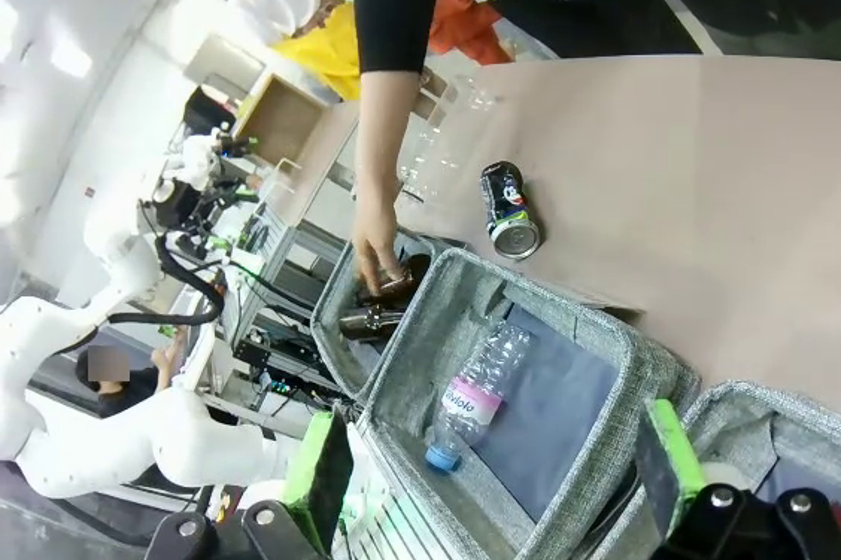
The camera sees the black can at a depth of 63.7 cm.
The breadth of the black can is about 5.1 cm.
